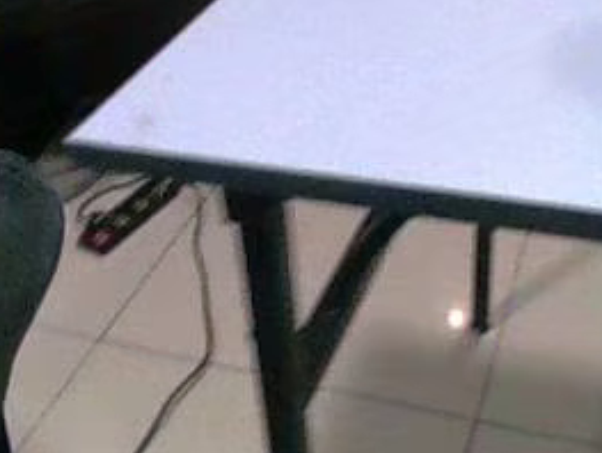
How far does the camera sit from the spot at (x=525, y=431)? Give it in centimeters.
97.7
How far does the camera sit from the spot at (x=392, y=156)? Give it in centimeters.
39.9
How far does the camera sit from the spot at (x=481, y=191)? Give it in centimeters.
37.2
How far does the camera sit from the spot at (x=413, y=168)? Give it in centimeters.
39.1
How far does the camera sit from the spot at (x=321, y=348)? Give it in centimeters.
59.3
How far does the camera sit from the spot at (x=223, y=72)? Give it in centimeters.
47.4
